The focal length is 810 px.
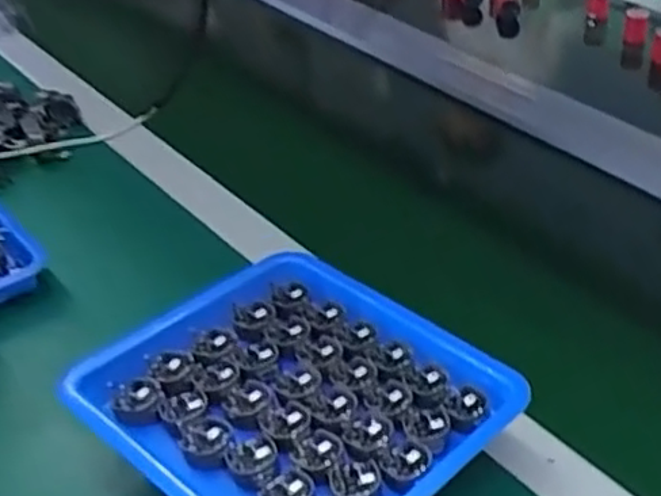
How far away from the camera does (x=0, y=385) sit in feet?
1.910

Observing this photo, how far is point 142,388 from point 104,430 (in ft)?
0.103

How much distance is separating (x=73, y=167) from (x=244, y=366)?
377 mm

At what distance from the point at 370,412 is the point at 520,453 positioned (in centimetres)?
9.7

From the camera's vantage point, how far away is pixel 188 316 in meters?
0.530

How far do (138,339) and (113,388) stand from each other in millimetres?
32

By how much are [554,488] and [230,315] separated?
23.0 cm

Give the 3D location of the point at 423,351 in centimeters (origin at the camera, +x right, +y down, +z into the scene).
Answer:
(5.7, 6.3, 48.4)

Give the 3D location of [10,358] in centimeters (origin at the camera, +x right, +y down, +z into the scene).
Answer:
(-20.7, 7.7, 60.3)

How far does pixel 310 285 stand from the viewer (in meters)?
0.541

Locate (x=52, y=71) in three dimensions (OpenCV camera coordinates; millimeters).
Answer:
(-305, -200, 1050)

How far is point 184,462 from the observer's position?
0.449 m

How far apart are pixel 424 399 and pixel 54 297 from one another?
1.018ft

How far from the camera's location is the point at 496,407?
1.410 ft

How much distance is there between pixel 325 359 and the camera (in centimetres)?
49.3

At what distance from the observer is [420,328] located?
496 millimetres

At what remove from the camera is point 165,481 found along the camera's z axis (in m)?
0.448

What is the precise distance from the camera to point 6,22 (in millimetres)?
1064
